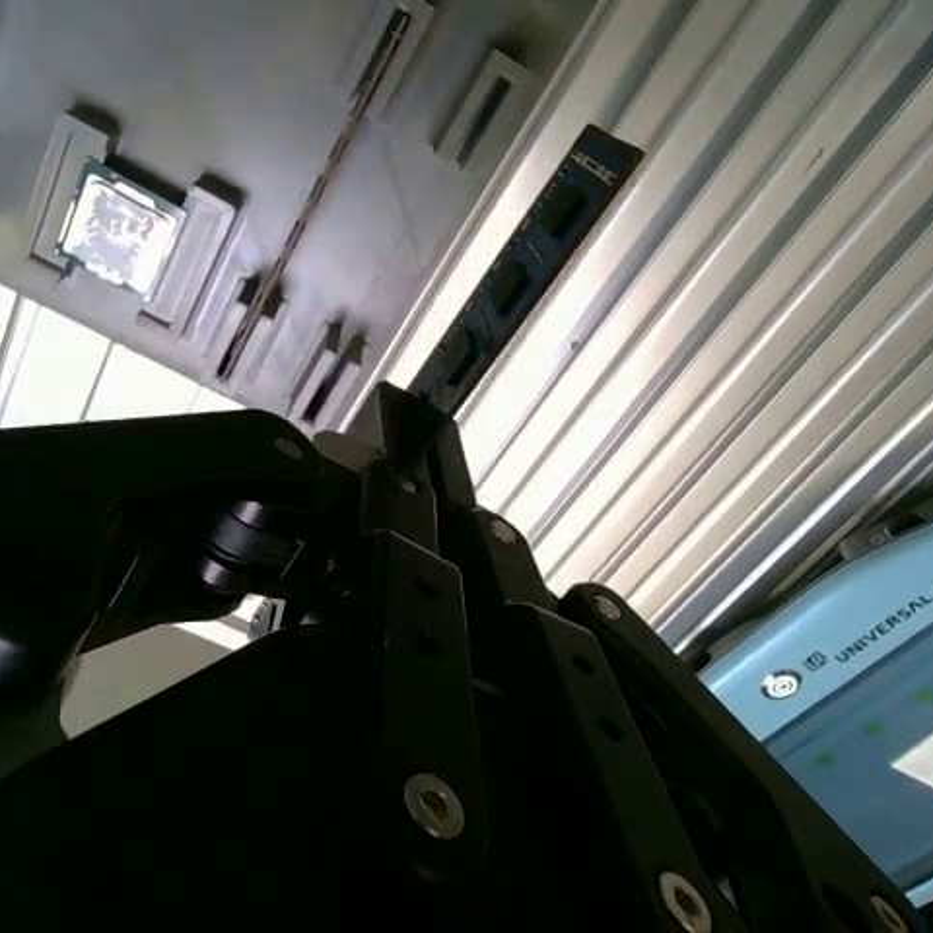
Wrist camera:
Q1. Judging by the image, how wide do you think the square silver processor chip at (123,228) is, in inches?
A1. Around 1.4 in.

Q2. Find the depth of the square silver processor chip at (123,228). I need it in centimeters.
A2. Around 26.7 cm.

